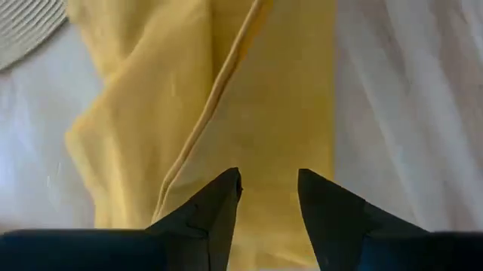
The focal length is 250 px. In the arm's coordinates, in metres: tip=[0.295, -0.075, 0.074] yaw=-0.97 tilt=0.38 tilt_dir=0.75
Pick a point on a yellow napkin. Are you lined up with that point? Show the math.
Yellow napkin: pixel (175, 125)
Where the gripper would land: (263, 165)
Offset right in the picture ≈ -0.066 m
Offset up in the picture ≈ 0.031 m
Picture right, in the arm's axes = (cos(yaw), sin(yaw)) = (cos(-0.97), sin(-0.97)) = (0.565, -0.825)
Picture up, in the arm's axes = (-sin(yaw), cos(yaw)) = (0.825, 0.565)
Move = offset right * picture right + offset up * picture up = -0.066 * (0.565, -0.825) + 0.031 * (0.825, 0.565) = (-0.012, 0.072) m
New position = tip + move = (0.295, -0.075) + (-0.012, 0.072) = (0.283, -0.003) m
Length of the move = sqrt((-0.012)^2 + 0.072^2) = 0.073 m
Lined up (within 0.02 m)? 0.073 >= 0.02, so no
